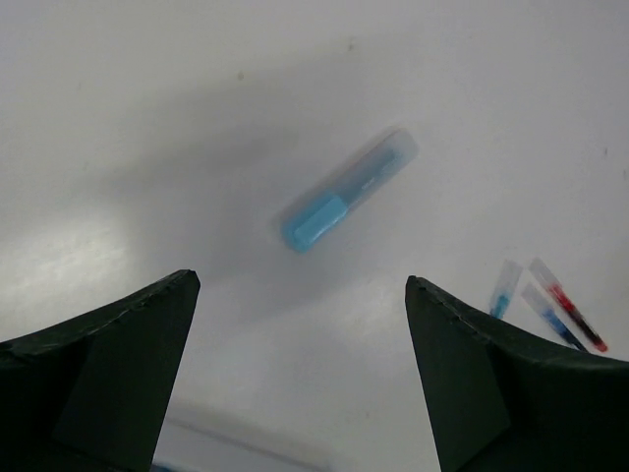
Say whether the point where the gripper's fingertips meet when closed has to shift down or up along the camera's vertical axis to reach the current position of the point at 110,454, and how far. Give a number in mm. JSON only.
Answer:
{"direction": "down", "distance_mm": 34}

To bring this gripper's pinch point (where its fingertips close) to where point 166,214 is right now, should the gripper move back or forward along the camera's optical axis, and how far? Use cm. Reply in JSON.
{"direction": "forward", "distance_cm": 9.1}

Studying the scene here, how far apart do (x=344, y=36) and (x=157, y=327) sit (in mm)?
235

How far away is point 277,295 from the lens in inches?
10.69

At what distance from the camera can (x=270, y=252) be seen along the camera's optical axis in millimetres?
266

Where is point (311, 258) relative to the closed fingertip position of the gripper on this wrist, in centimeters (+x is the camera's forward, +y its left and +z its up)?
(12.7, -0.4, 0.3)

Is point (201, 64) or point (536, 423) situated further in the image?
point (201, 64)

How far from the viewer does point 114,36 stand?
0.722ft

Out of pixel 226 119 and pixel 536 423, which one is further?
pixel 226 119

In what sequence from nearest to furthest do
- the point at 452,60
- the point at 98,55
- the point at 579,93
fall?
1. the point at 98,55
2. the point at 452,60
3. the point at 579,93

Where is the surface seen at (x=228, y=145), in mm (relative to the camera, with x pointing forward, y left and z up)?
(249, 56, 61)

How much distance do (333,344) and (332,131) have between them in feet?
0.51

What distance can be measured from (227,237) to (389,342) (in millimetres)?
153

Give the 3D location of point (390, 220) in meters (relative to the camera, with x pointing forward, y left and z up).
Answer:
(0.295, -0.058, 0.014)

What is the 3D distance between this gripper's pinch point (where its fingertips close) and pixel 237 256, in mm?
119

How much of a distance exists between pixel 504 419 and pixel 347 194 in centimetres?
21.0

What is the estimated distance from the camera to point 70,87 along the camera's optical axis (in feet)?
0.71

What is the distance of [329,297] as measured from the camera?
0.935 ft

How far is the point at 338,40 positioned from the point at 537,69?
0.18 meters

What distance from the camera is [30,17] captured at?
0.21 metres

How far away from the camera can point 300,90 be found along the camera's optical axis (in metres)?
0.26

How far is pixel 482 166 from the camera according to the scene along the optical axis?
0.32m

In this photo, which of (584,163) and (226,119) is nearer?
(226,119)

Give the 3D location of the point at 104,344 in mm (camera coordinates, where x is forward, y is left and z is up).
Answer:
(86, 47, -24)

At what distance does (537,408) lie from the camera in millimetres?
62

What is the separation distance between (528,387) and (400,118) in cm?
25.3

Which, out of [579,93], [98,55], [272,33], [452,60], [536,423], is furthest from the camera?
[579,93]
